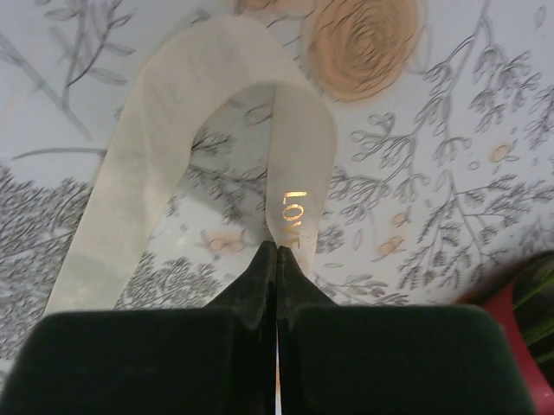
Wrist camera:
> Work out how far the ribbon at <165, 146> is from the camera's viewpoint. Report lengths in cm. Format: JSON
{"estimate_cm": 10.9}
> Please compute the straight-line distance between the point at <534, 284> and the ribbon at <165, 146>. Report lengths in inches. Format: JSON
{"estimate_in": 9.2}
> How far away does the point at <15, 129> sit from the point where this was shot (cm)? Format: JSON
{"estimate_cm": 9.4}
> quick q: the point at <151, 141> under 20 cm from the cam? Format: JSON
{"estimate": true}
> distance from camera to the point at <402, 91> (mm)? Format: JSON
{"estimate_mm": 122}
